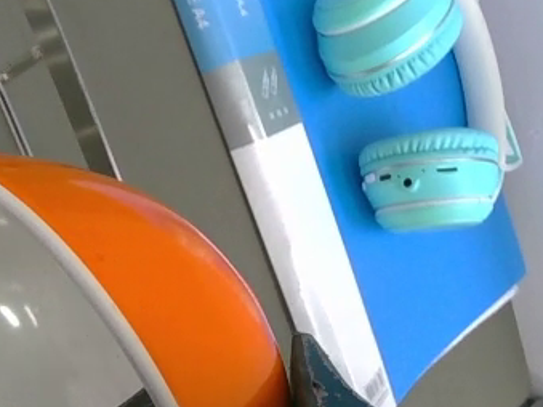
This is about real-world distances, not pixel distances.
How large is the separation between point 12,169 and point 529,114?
46.4 cm

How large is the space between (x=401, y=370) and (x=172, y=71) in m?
0.234

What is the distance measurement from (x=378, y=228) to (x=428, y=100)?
0.113 metres

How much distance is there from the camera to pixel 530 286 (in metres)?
0.538

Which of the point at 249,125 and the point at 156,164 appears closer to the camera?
the point at 156,164

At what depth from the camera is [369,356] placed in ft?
1.228

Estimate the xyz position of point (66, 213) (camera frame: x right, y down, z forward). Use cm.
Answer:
(-3.1, 0.2, 9.5)

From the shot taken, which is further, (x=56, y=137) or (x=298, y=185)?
(x=298, y=185)

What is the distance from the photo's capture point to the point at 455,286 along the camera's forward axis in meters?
0.452

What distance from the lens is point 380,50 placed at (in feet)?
1.093

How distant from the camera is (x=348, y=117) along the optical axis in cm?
39.1

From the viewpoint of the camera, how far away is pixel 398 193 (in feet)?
1.155

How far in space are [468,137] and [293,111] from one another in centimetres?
9.7

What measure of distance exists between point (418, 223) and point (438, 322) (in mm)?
109

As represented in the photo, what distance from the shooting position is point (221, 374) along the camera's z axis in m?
0.094

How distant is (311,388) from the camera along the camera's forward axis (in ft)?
0.345

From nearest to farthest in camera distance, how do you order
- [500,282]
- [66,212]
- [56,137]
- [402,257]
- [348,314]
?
[66,212], [56,137], [348,314], [402,257], [500,282]

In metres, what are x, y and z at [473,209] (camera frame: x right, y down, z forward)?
(0.113, 0.004, 0.354)

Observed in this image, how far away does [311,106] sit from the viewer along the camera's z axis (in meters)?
0.370

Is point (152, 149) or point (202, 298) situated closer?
point (202, 298)

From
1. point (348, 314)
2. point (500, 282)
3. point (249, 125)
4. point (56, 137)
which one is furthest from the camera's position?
point (500, 282)

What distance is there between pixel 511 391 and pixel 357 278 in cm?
21.7

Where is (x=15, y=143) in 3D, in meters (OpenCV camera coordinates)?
(-0.102, -0.024, 0.252)
